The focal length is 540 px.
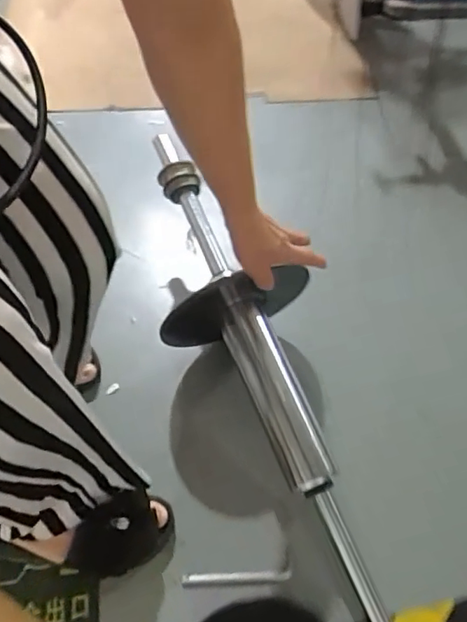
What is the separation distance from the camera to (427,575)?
0.896 metres

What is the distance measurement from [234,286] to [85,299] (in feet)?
1.020

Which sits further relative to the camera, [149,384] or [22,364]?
[149,384]

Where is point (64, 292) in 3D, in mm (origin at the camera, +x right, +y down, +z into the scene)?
(-164, -18, 533)

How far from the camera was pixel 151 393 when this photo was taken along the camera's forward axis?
0.888 m

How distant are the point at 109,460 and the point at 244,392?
284 mm

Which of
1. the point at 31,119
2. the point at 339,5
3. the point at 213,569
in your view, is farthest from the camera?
the point at 339,5

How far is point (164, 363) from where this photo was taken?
91.4cm

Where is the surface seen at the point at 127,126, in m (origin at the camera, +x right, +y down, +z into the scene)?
(-0.241, -0.424, 1.235)

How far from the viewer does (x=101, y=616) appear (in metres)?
0.712

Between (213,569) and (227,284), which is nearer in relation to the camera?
(213,569)

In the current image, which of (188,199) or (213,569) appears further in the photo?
(188,199)

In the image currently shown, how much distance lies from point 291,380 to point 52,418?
1.265ft

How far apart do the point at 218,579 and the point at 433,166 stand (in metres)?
1.015

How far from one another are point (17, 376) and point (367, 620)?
1.801 ft

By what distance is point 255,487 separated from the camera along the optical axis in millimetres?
766

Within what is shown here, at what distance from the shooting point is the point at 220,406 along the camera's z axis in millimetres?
846

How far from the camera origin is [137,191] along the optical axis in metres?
1.245

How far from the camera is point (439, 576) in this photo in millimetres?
875

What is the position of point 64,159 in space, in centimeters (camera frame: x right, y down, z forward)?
(-15.4, -14.0, 50.1)

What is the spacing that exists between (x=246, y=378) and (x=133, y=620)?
34.1 centimetres

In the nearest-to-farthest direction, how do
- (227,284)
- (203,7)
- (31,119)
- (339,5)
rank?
(203,7) < (31,119) < (227,284) < (339,5)

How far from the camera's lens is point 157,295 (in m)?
0.993
